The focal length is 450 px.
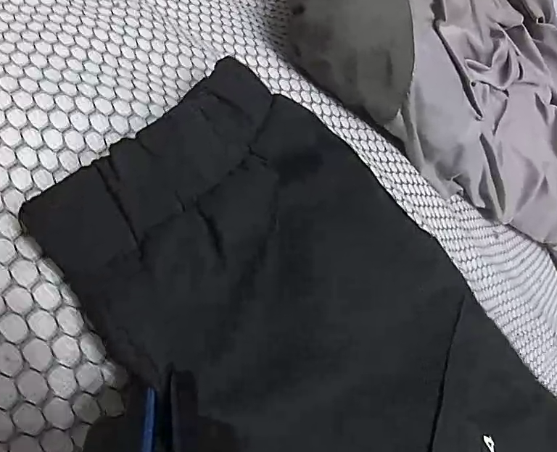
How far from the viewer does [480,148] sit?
0.381 m

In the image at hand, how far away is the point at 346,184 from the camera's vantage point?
0.825 ft

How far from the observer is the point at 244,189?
0.692 feet

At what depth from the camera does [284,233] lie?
0.211 meters

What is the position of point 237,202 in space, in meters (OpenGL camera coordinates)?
(-0.019, 0.011, -0.204)

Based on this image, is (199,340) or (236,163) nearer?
(199,340)

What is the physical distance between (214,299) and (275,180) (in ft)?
0.259

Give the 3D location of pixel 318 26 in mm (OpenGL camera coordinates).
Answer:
(37, 149, -312)

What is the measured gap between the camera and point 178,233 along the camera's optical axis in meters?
0.177

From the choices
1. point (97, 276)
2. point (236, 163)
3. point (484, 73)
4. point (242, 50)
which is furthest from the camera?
point (484, 73)

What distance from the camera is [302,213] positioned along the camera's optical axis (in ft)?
0.736

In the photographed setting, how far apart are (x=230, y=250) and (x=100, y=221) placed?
0.057 metres

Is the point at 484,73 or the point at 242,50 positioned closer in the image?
the point at 242,50

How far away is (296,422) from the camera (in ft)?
0.559

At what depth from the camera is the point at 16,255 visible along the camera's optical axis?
13.2cm

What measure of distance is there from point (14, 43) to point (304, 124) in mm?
164

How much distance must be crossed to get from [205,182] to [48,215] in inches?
3.03

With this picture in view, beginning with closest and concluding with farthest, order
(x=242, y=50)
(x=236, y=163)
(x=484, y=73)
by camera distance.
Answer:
1. (x=236, y=163)
2. (x=242, y=50)
3. (x=484, y=73)

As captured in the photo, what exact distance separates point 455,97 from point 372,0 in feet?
0.341

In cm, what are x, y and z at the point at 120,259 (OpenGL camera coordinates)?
(-5.8, -1.2, -15.5)

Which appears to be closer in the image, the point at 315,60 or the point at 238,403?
the point at 238,403

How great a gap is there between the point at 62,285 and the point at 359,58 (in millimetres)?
268

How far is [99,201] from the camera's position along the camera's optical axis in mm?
158
